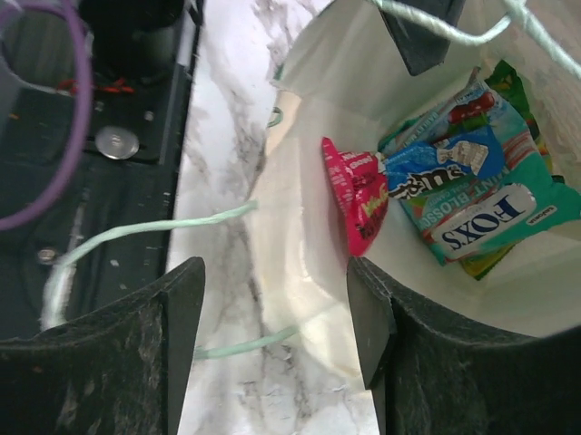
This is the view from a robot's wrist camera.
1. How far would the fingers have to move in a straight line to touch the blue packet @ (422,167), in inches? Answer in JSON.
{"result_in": 8.6}
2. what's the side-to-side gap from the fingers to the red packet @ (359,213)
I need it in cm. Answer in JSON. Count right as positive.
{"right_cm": 5.4}
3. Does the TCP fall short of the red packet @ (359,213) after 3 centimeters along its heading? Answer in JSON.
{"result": true}
